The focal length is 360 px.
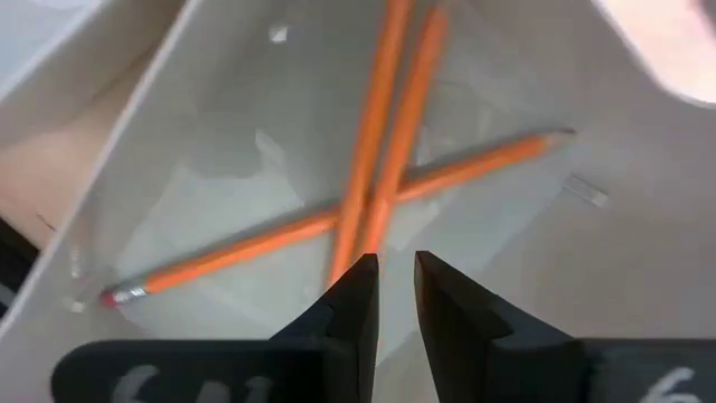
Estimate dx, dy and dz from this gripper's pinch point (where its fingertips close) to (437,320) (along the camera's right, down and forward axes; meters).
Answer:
(0.007, 0.007, -0.027)

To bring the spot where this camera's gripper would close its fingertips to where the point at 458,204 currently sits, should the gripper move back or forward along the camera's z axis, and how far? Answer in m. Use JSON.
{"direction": "forward", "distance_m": 0.040}

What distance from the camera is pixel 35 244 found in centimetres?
13.5

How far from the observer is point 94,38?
11.4 cm

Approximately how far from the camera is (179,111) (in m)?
0.123

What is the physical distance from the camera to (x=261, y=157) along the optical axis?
13.3cm

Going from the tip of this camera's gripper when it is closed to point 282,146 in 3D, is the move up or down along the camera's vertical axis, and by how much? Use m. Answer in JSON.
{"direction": "up", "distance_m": 0.041}

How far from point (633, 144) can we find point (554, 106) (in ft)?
0.137

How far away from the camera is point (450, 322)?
0.245ft

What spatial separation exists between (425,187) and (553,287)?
8.8cm

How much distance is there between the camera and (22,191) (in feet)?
0.426

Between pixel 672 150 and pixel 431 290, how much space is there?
0.138 meters

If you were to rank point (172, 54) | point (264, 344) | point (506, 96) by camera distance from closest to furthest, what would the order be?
point (264, 344) < point (172, 54) < point (506, 96)

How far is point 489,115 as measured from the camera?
136 mm

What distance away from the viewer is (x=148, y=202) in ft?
0.442

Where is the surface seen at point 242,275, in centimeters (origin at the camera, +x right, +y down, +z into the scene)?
(-5.0, 3.0, 15.3)

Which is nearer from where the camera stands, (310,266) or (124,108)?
(124,108)

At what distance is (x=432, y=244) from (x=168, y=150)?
0.109 m

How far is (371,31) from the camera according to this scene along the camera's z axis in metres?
0.121

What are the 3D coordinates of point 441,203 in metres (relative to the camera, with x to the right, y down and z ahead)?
(0.032, -0.001, 0.148)

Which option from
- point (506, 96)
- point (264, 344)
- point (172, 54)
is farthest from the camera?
point (506, 96)

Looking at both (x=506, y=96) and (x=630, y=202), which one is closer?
(x=506, y=96)

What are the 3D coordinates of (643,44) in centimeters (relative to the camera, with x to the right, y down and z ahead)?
(10.5, -6.0, 13.4)

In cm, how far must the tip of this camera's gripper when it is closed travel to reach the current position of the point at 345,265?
4.5

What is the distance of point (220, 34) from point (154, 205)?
67 millimetres

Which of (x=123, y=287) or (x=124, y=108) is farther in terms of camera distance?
(x=123, y=287)

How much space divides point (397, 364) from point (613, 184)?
0.126 metres
